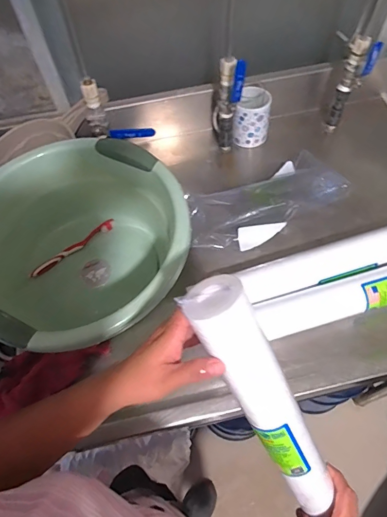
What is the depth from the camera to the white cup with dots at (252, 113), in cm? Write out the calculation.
Edges: (255, 86), (248, 148)
True size parallel to the image plane ≈ 13.5 cm
Apparent size = sqrt((255 - 248)^2 + (148 - 86)^2) = 62 px
Focal length ≈ 370 px
Depth = focal length * true size / apparent size = 370 * 13.5 / 62 = 80.6 cm
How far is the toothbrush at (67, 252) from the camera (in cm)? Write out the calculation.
Edges: (30, 277), (113, 221)
True size parallel to the image plane ≈ 19.2 cm
Apparent size = sqrt((113 - 30)^2 + (277 - 221)^2) = 100 px
Depth = focal length * true size / apparent size = 370 * 19.2 / 100 = 71.0 cm
